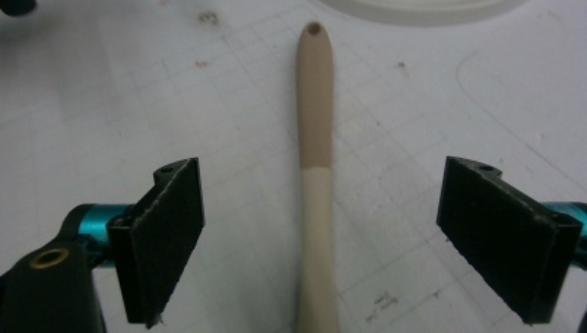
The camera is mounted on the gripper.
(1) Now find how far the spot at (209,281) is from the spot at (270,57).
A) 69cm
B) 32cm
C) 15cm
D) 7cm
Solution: C
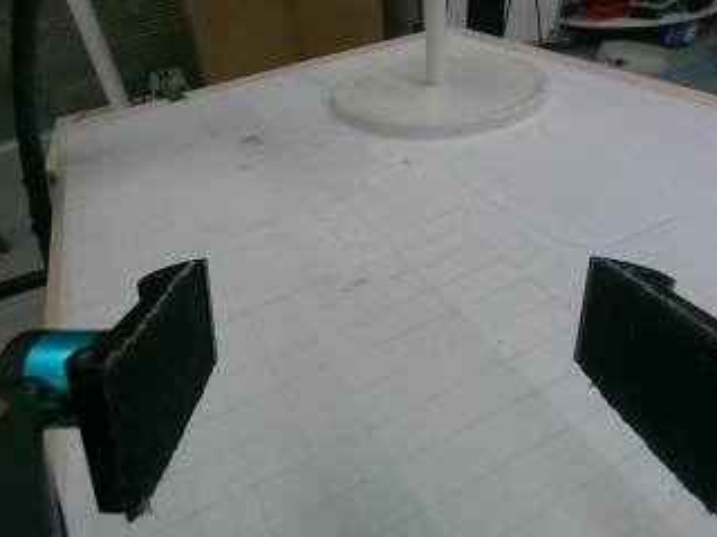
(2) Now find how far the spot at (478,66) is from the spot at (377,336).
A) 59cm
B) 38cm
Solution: B
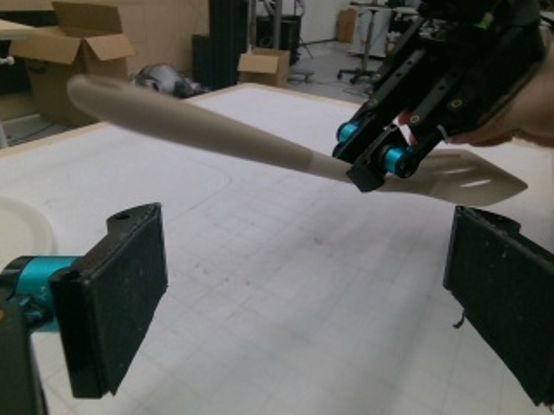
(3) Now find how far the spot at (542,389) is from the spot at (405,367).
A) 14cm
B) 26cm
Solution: A
